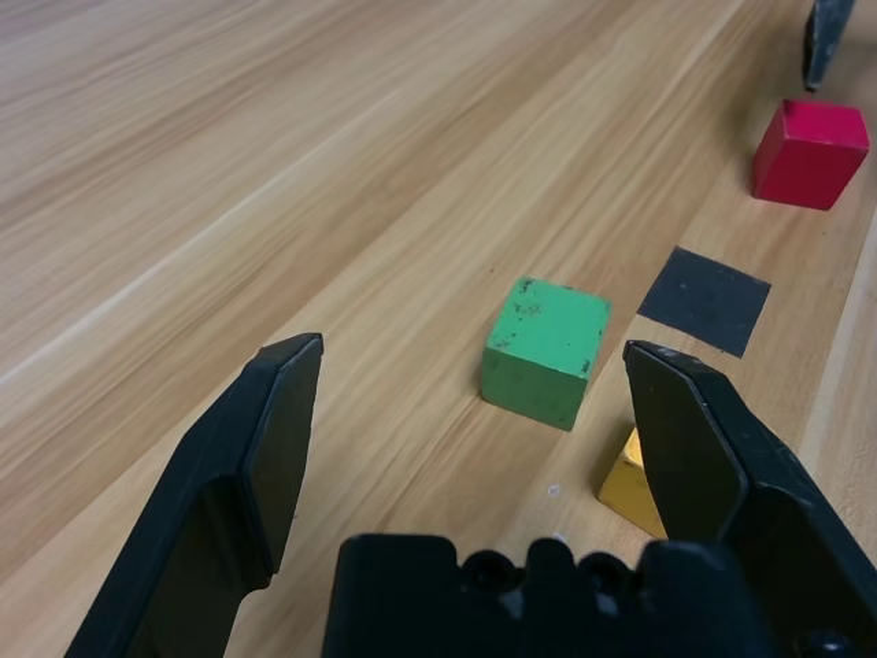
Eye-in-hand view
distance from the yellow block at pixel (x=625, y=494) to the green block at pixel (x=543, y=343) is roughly 0.060 m
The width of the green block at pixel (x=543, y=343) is 0.039 m.
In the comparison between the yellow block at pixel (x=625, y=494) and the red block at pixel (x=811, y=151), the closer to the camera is the yellow block.
